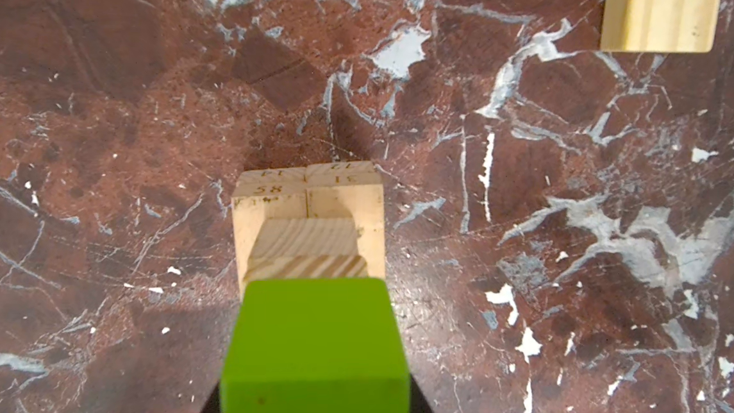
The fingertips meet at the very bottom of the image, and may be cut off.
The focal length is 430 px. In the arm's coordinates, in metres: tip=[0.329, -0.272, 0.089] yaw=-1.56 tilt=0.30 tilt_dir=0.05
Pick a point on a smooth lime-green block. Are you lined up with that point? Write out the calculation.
Smooth lime-green block: pixel (316, 370)
Where the gripper would land: (321, 401)
Offset right in the image ~ -0.001 m
Offset up in the image ~ 0.021 m
Image right, in the arm's axes = (cos(yaw), sin(yaw)) = (cos(-1.56), sin(-1.56)) = (0.011, -1.000)
Image up, in the arm's axes = (-sin(yaw), cos(yaw)) = (1.000, 0.011)
Move = offset right * image right + offset up * image up = -0.001 * (0.011, -1.000) + 0.021 * (1.000, 0.011) = (0.021, 0.001) m
Goal = tip + move = (0.329, -0.272) + (0.021, 0.001) = (0.350, -0.271) m
Length of the move = sqrt(0.021**2 + 0.001**2) = 0.021 m
Lined up (within 0.02 m)? 0.021 >= 0.02, so no
